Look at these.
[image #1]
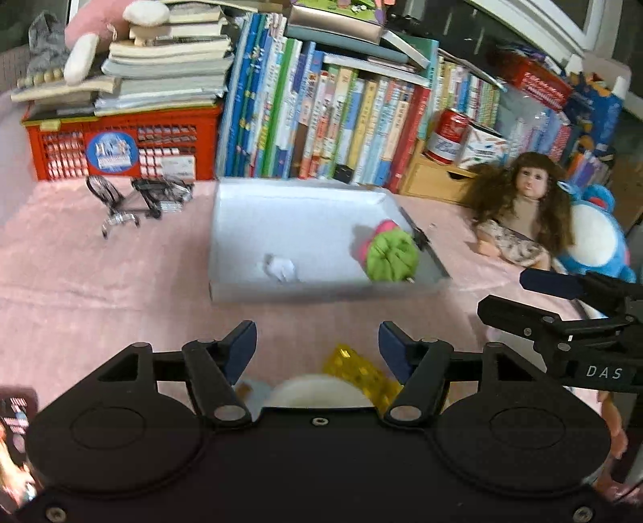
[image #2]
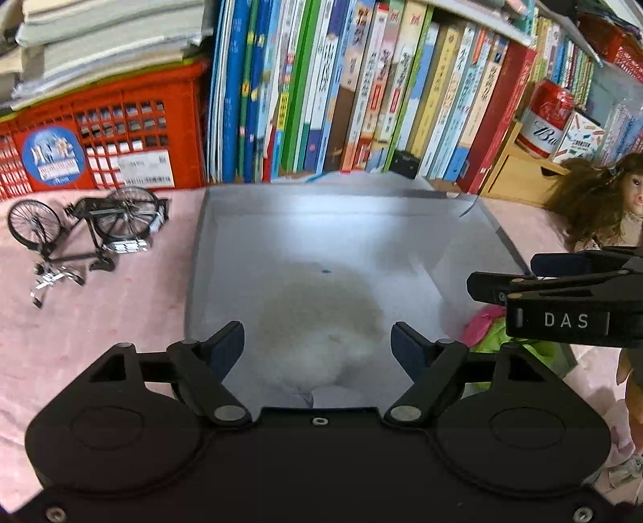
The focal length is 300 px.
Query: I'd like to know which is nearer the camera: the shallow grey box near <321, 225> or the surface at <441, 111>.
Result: Of the shallow grey box near <321, 225> and the surface at <441, 111>, the shallower in depth is the shallow grey box near <321, 225>.
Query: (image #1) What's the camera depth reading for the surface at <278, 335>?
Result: The camera sees the surface at <278, 335> at a depth of 300mm.
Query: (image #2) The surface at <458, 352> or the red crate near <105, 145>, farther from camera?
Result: Out of the surface at <458, 352> and the red crate near <105, 145>, the one further from the camera is the red crate near <105, 145>.
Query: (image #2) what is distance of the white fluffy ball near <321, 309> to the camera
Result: Relative to the camera, the white fluffy ball near <321, 309> sits at a depth of 225mm.
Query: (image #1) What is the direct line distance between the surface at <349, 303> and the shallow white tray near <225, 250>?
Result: As the crow flies, the surface at <349, 303> to the shallow white tray near <225, 250> is 169mm.
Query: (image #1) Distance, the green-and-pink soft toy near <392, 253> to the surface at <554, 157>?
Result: The green-and-pink soft toy near <392, 253> and the surface at <554, 157> sit about 693mm from each other.
